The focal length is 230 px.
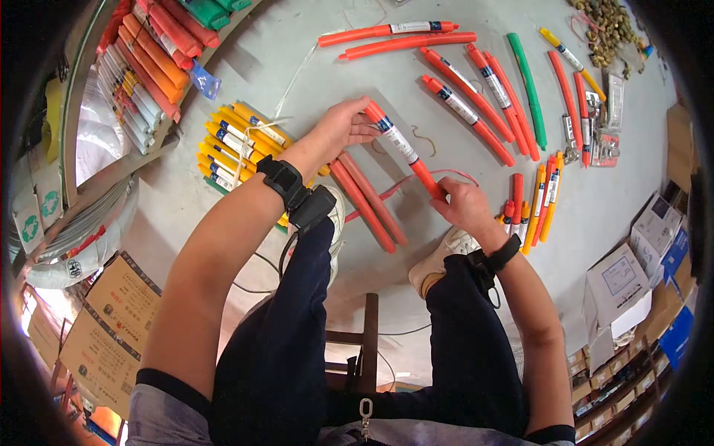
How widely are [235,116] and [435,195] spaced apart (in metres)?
0.390

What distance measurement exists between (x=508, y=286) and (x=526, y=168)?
0.916ft

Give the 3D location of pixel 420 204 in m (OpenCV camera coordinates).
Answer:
(0.123, -0.042, 0.453)

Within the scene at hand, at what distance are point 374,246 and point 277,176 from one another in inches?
13.25

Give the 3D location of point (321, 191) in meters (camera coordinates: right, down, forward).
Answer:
(-0.047, -0.040, 0.275)

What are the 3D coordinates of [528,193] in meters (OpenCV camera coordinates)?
(0.383, -0.072, 0.413)

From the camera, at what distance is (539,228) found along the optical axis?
44.1 centimetres

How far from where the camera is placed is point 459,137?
36.8 centimetres

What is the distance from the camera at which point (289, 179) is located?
23.9 centimetres

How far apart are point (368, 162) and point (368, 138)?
75 millimetres

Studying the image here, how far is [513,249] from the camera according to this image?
0.932 ft

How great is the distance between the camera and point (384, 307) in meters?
0.618

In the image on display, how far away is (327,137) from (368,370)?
0.468 m

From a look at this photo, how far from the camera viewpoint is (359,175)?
40.9 centimetres

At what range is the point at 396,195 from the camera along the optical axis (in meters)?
0.444

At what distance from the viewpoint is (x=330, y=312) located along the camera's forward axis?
26.82 inches

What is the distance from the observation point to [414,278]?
1.690ft
